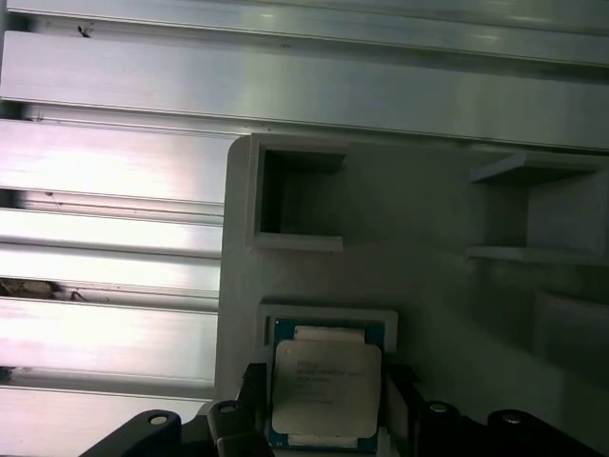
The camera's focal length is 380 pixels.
Q1. Which of the point at (367, 163) and the point at (235, 418) is the camera farther from?
A1. Farther: the point at (367, 163)

Q2. What distance separates the pale grey moulded holder at (429, 285) from the camera?
A2. I'd say 16.6 centimetres.

Q3. If you measured straight from the point at (147, 131) to the point at (367, 163) with a ruler, what would you get?
A3. Close to 10.0 centimetres.

Q4. the depth at the point at (385, 368)?
A4. 14.9 centimetres.

